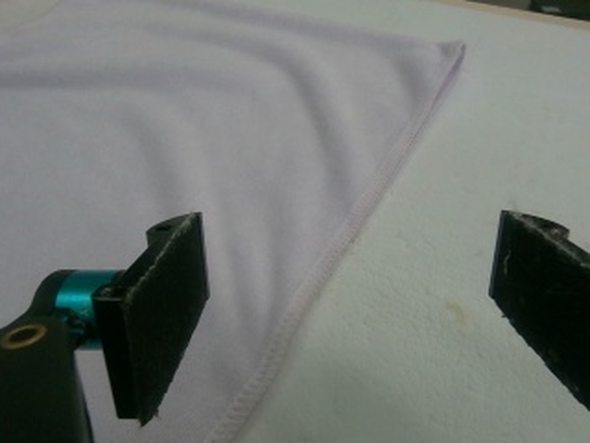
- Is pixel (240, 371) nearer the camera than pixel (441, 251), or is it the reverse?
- Pixel (240, 371).
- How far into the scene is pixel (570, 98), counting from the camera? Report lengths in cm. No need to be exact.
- 26 centimetres.
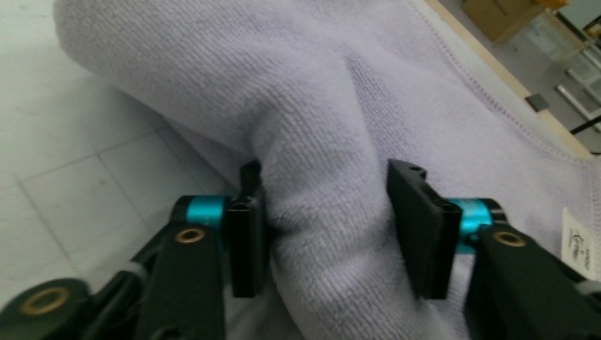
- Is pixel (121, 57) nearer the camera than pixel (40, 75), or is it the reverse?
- Pixel (121, 57).
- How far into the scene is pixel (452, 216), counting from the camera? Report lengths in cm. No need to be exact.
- 7 centimetres.
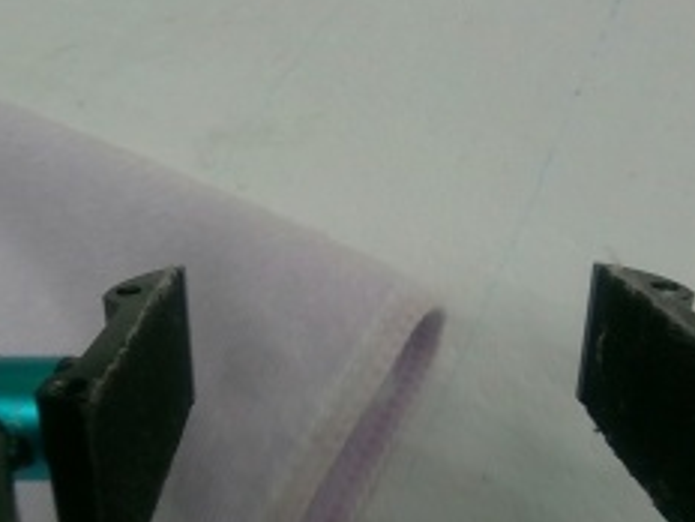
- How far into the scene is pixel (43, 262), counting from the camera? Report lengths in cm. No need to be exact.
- 15 centimetres.
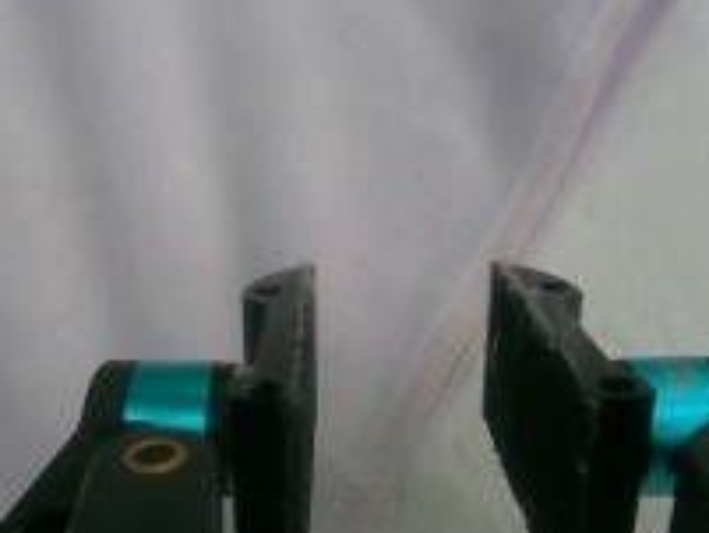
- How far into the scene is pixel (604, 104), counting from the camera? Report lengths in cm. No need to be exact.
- 18 centimetres.
